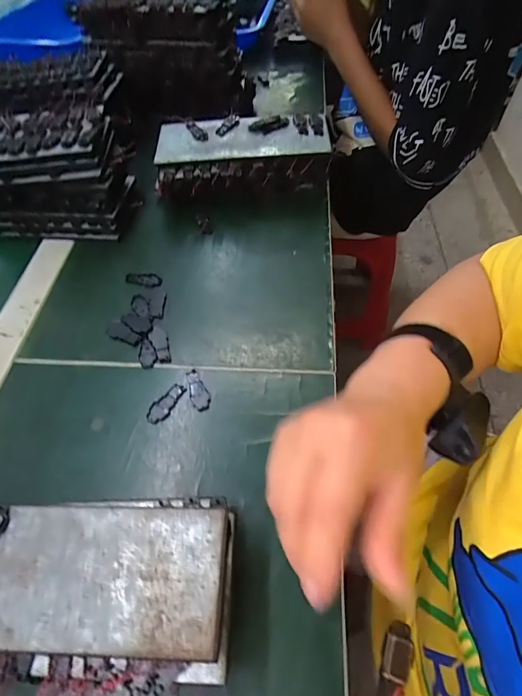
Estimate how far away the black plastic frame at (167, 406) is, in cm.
31.8
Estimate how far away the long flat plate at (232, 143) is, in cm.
43.6
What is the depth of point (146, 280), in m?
0.398
